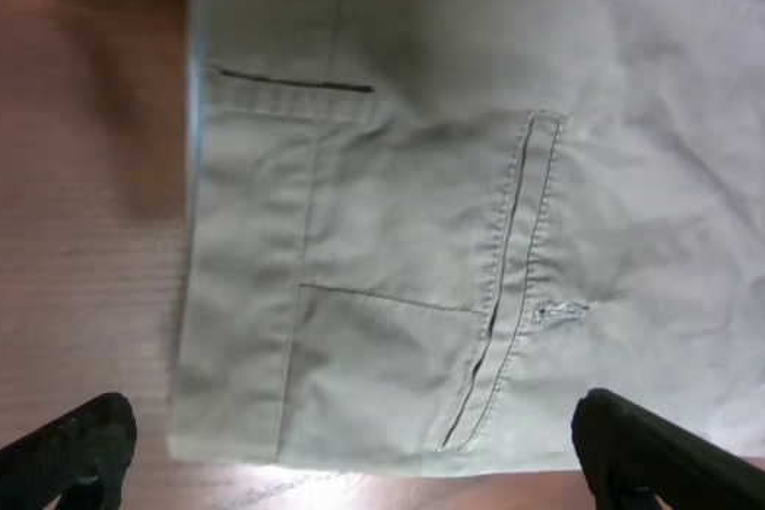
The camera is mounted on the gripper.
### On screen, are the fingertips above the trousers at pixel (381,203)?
no

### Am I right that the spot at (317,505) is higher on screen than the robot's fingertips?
no

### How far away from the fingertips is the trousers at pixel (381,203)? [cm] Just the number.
8.6

